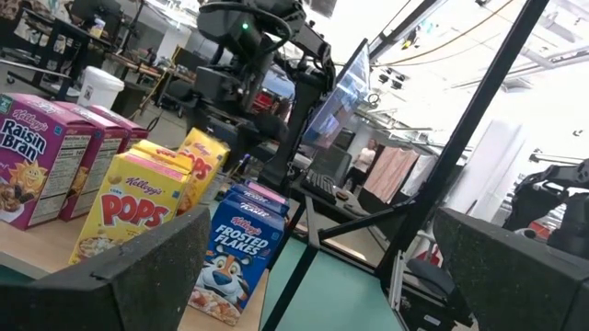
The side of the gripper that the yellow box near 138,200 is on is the left.
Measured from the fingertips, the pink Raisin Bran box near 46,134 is 30.7 cm away.
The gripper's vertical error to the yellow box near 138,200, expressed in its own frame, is 6.8 cm down.
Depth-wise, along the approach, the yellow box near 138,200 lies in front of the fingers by 15.3 cm.
